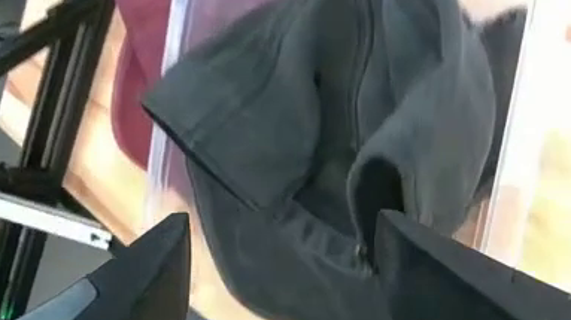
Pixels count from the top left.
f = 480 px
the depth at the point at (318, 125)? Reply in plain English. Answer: Roughly 0.259 meters from the viewpoint.
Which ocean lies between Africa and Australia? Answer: The Indian Ocean lies between Africa and Australia.
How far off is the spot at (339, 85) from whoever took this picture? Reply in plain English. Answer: Roughly 0.246 meters from the viewpoint.
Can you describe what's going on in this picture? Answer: A crumpled dark grey piece of cloth lies across a clear-sided container, with some reddish fabric near the top left. Black gripper parts reach in from the bottom edge, and a black frame with a pale metal bar is at the left. The view is close up and a bit blurry.
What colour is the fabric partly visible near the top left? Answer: It is a maroon or dark red colour.
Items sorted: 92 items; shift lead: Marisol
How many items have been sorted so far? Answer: 92 items.
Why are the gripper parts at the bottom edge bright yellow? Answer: They're not yellow; they're black.
